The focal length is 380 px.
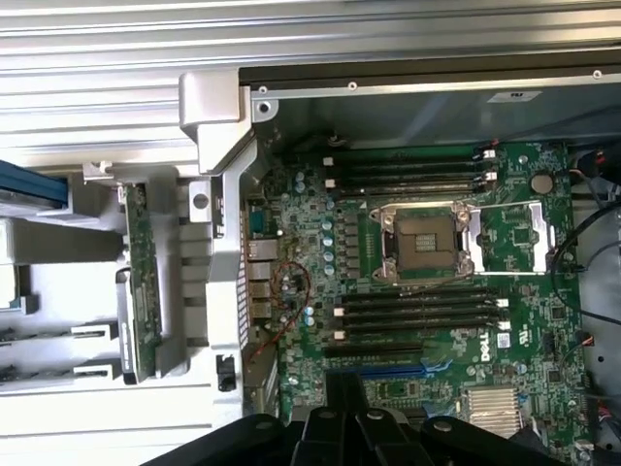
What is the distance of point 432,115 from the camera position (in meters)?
0.277

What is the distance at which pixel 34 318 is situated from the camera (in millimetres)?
368

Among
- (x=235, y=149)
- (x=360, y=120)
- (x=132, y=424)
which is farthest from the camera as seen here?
(x=132, y=424)

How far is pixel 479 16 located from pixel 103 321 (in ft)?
1.592

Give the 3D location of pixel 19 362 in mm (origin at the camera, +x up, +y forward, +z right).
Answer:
(-121, 365, -280)

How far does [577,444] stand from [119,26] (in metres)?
0.612

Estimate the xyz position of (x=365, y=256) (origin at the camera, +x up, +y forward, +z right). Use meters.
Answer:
(-0.018, 0.361, 0.052)

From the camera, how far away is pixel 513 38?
385 mm

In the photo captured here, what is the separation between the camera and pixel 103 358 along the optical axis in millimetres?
363

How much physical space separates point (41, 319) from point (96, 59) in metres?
0.270

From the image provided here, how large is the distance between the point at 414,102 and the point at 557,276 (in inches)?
9.39

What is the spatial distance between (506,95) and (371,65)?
10.4 centimetres

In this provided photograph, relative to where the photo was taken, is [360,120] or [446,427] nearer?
[446,427]

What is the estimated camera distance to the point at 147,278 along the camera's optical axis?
328 millimetres

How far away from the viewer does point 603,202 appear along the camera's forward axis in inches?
14.30

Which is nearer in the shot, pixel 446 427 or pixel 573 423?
pixel 446 427

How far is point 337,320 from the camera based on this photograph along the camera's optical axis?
0.341 metres

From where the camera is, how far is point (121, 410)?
0.372 m

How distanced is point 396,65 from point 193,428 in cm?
36.4

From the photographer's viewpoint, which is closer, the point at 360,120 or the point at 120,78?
the point at 360,120

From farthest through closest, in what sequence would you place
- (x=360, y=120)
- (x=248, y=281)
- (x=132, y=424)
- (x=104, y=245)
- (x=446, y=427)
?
(x=132, y=424) → (x=104, y=245) → (x=248, y=281) → (x=360, y=120) → (x=446, y=427)

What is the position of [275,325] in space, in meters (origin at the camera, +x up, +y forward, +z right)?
(-0.082, 0.357, -0.032)

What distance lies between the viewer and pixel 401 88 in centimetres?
21.4
